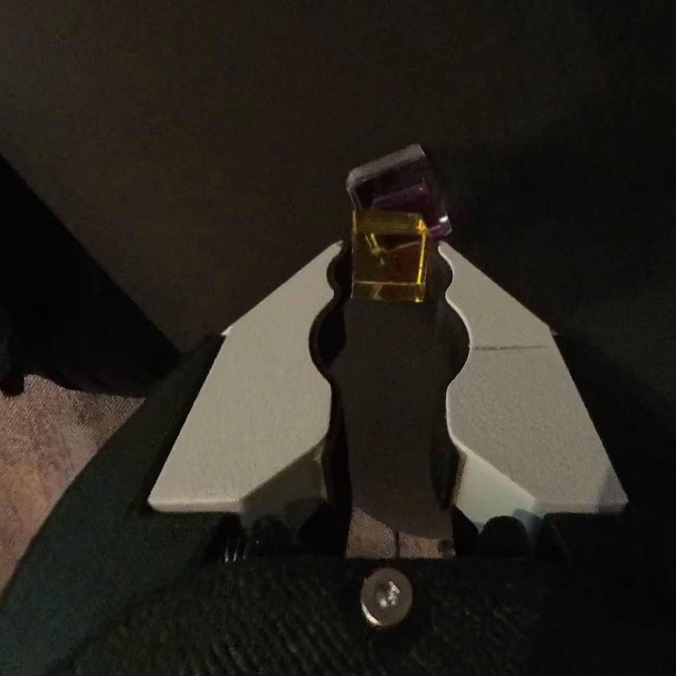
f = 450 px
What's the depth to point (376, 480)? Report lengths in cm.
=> 34.6 centimeters.
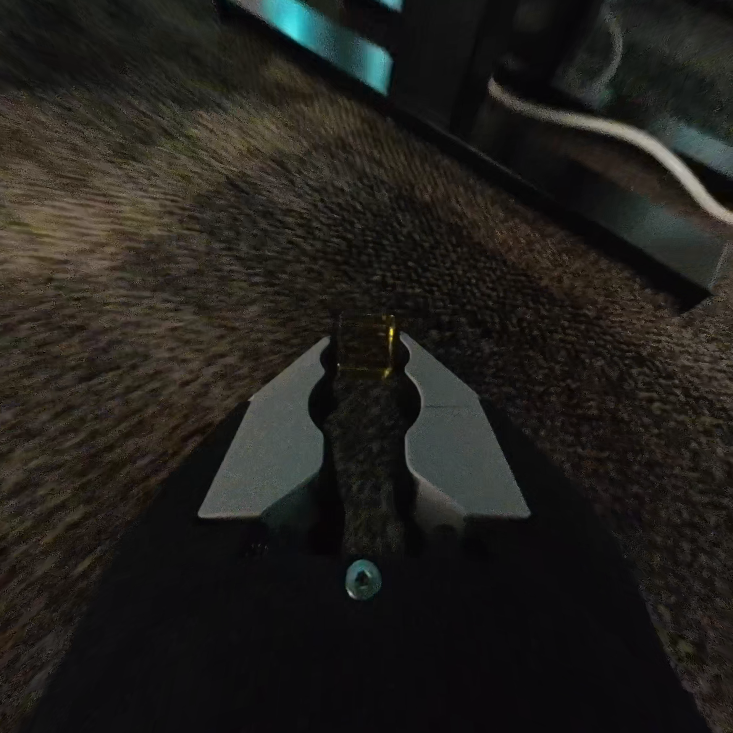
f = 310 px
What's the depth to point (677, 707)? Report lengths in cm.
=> 4.1 centimeters.
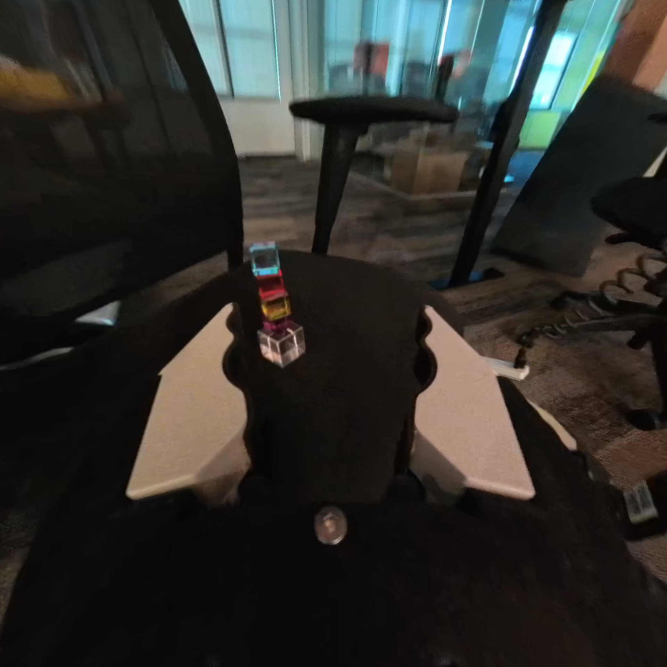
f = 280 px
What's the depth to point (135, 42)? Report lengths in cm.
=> 36.9 centimeters.
